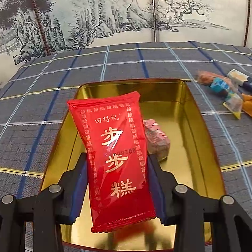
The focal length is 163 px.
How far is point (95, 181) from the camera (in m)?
0.105
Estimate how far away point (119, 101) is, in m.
0.123
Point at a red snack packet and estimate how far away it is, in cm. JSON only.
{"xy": [114, 159], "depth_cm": 11.0}
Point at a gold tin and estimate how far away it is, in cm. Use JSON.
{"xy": [197, 127], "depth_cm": 20.4}
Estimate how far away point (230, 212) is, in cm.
5.3
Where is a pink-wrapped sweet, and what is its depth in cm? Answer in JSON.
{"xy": [157, 140], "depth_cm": 18.9}
